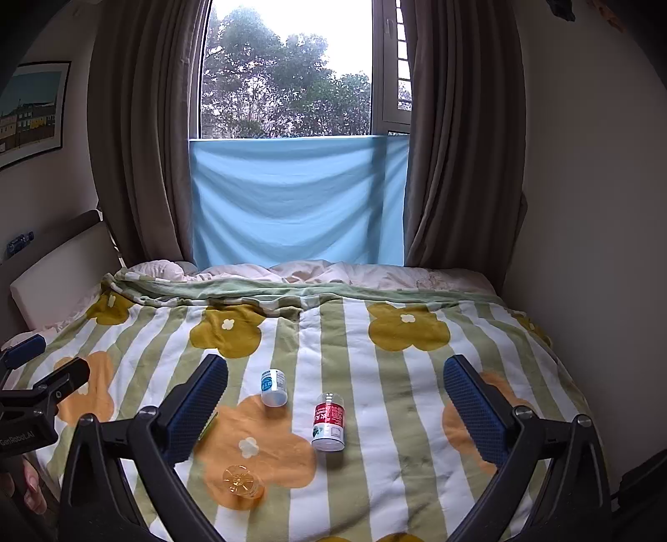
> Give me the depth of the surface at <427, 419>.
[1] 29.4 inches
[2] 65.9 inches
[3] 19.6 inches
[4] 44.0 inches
[3]
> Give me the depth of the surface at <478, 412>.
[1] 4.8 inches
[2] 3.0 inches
[2]
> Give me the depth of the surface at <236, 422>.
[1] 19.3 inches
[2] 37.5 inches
[1]
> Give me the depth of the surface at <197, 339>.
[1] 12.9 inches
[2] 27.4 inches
[2]
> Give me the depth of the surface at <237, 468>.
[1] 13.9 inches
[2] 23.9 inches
[1]
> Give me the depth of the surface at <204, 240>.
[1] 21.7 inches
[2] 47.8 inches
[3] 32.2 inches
[2]
